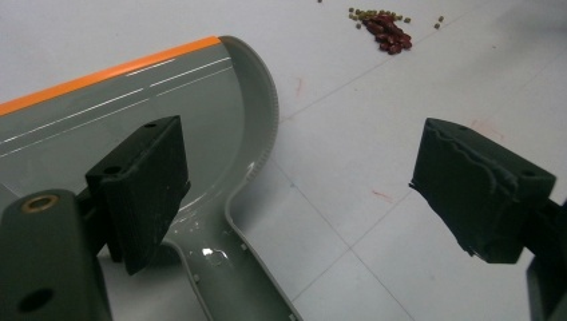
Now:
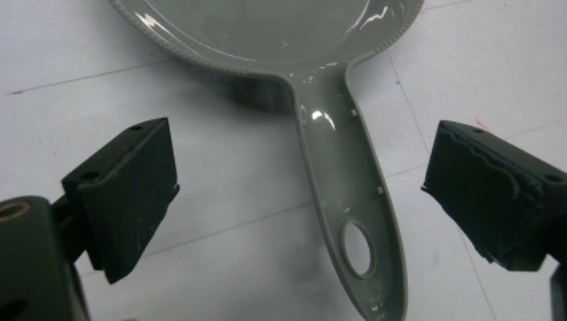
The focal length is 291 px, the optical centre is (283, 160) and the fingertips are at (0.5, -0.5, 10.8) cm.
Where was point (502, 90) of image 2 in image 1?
[382, 157]
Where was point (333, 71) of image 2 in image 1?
[214, 211]
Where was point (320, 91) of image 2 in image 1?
[208, 232]
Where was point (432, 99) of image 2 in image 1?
[327, 188]
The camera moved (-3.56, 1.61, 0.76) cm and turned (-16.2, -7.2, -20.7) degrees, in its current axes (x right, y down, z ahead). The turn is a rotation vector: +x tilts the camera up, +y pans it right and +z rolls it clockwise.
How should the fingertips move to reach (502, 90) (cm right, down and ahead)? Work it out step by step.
Same point in image 1: (382, 157)
Lens distortion: small
Without the rotation = (382, 157) rotated by (16.2, 7.2, 20.7) degrees = (437, 118)
Parallax in x = 437 - 502 = -65 px
Pixels from centre = 437 - 283 = 154 px
Depth = (focal length * move right - pixels from centre * move ahead) / parallax = (291 * (-3.56) - 154 * 0.76) / (-65) = (-1035.96 - 117.04) / (-65) = -1153 / (-65) = 17.7 cm
Right of the camera ~ 13.4 cm
Down from the camera ~ -4.4 cm
From the fingertips = (right, down, depth) - fingertips = (13.4, -4.4, 17.7) - (0.5, -0.5, 10.8) = (12.9, -3.9, 6.9) cm
Between the fingers? no
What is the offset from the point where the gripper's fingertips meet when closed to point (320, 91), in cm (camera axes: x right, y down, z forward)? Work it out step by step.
Same point in image 1: (208, 232)
Lens distortion: small
Without the rotation = (208, 232) rotated by (16.2, 7.2, 20.7) degrees = (241, 126)
Parallax in x = 241 - 320 = -79 px
Pixels from centre = 241 - 283 = -42 px
Depth = (focal length * move right - pixels from centre * move ahead) / parallax = (291 * (-3.56) - (-42) * 0.76) / (-79) = (-1035.96 - (-31.92)) / (-79) = -1004.04 / (-79) = 12.7 cm
Right of the camera = (x - centre x) * depth / focal length = (320 - 283) * 12.7 / 291 = 1.6 cm
Down from the camera = (y - centre y) * depth / focal length = (91 - 160) * 12.7 / 291 = -3.0 cm
From the fingertips = (right, down, depth) - fingertips = (1.6, -3.0, 12.7) - (0.5, -0.5, 10.8) = (1.1, -2.5, 1.9) cm
Between the fingers? no
